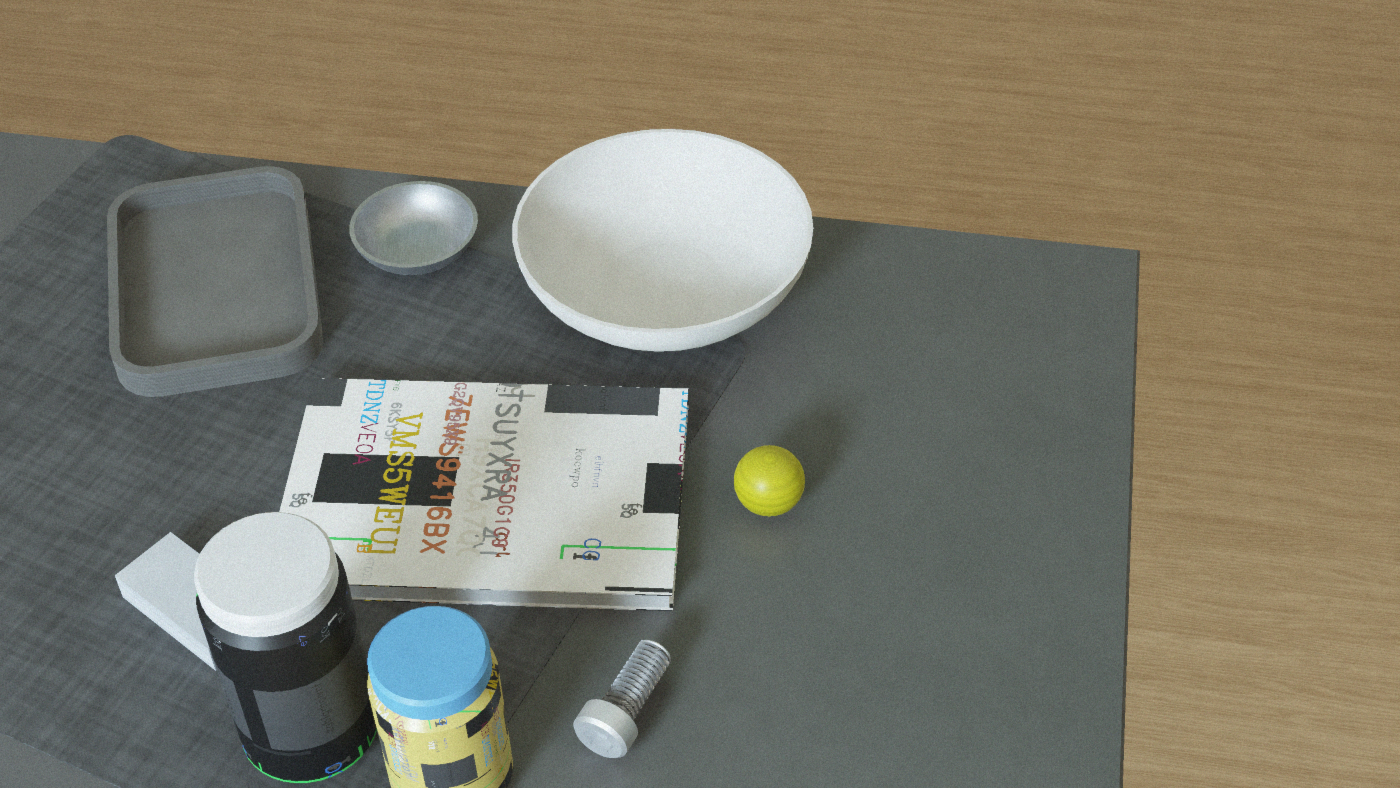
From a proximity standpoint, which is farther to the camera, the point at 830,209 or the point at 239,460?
the point at 830,209

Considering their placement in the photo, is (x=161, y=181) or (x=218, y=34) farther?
(x=218, y=34)

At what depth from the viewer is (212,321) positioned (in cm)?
122.4

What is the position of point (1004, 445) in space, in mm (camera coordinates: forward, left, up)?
(1151, -177, -30)

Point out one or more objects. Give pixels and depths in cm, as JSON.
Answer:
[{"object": "book", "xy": [496, 490], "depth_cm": 111.3}, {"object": "ball", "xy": [769, 480], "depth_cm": 108.9}]

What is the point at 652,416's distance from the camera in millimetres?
1149

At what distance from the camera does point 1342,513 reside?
6.343ft

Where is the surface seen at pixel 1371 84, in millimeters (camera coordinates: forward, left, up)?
(2383, -808, 372)

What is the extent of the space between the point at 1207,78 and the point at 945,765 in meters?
1.581

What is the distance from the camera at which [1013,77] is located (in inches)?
94.59

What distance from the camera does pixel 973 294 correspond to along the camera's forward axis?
123.6 centimetres

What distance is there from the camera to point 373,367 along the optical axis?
1199mm

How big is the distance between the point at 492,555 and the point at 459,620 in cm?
14.4

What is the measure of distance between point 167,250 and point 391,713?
1.524 feet

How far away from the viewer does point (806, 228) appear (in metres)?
1.207

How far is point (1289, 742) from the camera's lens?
1757 mm

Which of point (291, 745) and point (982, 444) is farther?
point (982, 444)

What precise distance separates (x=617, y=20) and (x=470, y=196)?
1235 mm
